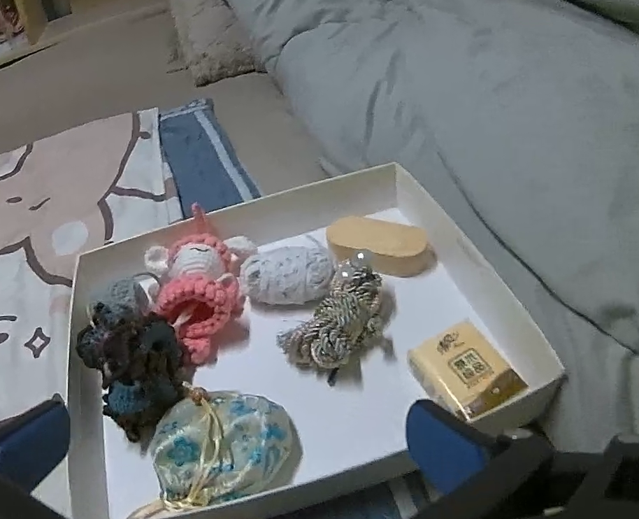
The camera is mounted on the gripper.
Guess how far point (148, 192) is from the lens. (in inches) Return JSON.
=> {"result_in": 22.1}
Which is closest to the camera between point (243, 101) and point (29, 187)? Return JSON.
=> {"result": "point (29, 187)"}
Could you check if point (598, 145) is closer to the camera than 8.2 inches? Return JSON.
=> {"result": false}
